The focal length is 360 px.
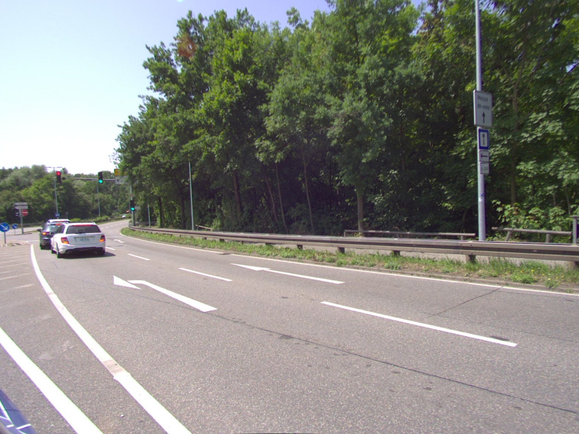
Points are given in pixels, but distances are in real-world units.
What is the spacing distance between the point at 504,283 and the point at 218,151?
13.2m

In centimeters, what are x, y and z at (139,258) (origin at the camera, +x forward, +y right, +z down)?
(1422, -596, 160)

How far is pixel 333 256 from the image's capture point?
1165 centimetres

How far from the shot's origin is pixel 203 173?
28.9 m

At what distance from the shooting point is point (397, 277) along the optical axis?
28.5ft

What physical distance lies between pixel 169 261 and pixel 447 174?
1146 centimetres

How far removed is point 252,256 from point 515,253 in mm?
8871

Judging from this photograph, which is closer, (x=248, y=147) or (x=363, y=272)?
(x=363, y=272)

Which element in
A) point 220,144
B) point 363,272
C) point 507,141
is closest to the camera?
point 363,272

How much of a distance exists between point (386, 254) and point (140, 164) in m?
23.0

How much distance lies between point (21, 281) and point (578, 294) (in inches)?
478

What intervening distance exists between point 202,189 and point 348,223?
47.8 ft

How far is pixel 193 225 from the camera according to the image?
30062 mm

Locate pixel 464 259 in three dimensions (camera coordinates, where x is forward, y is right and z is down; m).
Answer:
(9.84, 4.71, 1.12)

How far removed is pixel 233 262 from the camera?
1227cm

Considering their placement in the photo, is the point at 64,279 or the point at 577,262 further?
the point at 64,279

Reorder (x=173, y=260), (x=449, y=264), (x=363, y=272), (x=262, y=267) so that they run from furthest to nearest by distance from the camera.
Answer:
(x=173, y=260)
(x=262, y=267)
(x=363, y=272)
(x=449, y=264)

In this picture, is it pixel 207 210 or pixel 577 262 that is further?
pixel 207 210

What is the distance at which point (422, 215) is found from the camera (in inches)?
632

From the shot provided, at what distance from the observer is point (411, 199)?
51.5 feet

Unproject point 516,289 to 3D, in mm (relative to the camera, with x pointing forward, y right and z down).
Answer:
(7004, 4320, 1336)

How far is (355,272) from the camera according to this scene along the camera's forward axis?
964 cm

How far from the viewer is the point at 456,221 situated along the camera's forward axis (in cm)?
1530
